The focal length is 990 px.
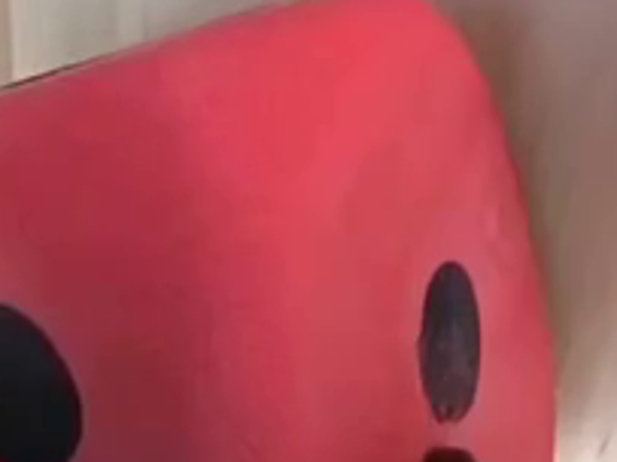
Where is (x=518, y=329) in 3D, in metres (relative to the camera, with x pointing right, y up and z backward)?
(0.023, -0.012, -0.119)

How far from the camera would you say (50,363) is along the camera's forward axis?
0.082 m

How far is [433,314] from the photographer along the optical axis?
99 millimetres

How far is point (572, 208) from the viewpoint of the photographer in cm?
12.7

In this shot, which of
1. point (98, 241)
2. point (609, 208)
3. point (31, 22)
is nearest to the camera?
point (98, 241)

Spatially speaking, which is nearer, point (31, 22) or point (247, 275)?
point (247, 275)

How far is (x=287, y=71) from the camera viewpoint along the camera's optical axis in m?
0.089

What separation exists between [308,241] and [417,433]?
2.5 centimetres

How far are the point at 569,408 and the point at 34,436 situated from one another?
0.078 metres

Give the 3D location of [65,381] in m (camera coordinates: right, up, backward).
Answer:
(-0.021, -0.013, -0.082)

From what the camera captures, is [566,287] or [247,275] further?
[566,287]

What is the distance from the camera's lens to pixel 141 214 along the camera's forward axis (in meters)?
0.078

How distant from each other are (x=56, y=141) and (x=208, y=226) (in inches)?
0.59

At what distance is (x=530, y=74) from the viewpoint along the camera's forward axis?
12.4 cm

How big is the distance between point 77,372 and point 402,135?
38 millimetres

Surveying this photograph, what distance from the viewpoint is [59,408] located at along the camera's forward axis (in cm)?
8.3

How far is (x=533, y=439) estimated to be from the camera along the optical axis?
0.402 feet
